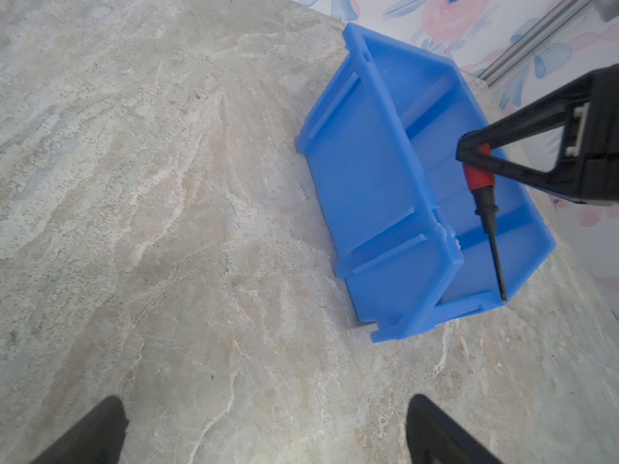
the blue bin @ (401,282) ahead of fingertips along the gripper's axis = 117 mm
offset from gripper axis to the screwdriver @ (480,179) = right 167 mm, up 27 mm
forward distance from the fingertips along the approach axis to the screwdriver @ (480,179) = 158 mm
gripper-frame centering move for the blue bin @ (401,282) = right 101 mm, down 34 mm
